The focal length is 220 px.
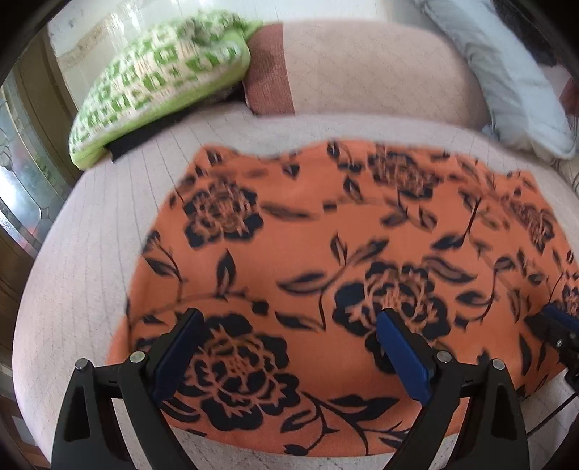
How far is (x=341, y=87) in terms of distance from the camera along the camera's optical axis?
0.345 m

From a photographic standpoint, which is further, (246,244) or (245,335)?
(246,244)

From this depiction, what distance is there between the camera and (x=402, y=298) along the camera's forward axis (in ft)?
0.414

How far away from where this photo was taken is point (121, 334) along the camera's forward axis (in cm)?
11.7

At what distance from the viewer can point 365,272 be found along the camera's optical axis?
140 mm

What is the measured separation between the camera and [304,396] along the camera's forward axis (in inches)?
4.03

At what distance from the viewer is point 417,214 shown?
160mm

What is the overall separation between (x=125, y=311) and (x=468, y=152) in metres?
0.470

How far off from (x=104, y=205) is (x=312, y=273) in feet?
1.279

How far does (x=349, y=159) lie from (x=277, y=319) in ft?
0.552

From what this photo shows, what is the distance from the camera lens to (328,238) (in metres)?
0.159

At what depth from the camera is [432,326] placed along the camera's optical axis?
0.364 ft

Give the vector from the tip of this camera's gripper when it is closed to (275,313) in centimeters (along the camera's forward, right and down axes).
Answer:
(0.2, -0.7, 0.6)

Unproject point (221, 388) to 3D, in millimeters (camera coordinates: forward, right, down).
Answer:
(109, -40, 83)

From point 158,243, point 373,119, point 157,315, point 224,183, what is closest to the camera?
point 157,315

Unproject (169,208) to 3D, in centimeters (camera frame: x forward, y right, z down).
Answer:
(19.1, -11.5, -3.8)

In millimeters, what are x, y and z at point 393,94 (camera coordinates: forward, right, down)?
(332, 211, -308)

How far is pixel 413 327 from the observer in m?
0.114

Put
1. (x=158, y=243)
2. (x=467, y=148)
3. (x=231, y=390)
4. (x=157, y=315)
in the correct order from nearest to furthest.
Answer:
(x=231, y=390)
(x=157, y=315)
(x=158, y=243)
(x=467, y=148)

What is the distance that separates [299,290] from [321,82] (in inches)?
16.13

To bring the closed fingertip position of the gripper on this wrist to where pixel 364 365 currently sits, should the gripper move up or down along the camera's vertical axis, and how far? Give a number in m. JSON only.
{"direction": "down", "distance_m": 0.031}

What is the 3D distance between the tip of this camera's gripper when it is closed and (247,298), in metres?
0.029

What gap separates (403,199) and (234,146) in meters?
0.262

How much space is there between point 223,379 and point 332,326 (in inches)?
2.89

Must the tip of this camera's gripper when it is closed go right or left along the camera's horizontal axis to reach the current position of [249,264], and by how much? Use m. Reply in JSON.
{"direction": "left", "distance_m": 0.027}

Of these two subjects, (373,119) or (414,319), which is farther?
(373,119)
